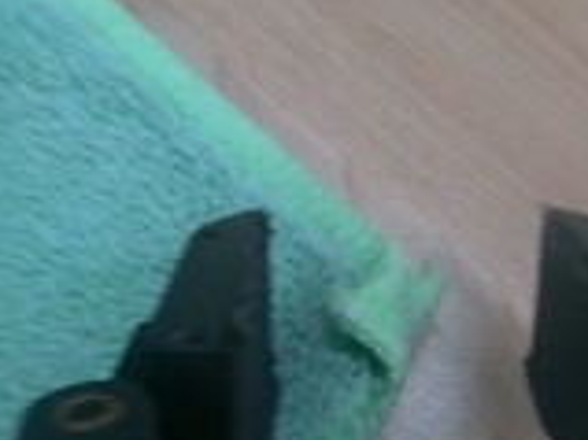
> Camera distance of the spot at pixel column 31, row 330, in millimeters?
approx. 101 mm
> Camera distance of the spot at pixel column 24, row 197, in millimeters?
approx. 109 mm
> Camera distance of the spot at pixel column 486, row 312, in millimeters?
approx. 121 mm
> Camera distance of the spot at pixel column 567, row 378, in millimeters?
approx. 86 mm
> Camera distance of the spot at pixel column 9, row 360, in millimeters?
approx. 99 mm
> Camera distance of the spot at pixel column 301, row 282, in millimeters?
approx. 101 mm
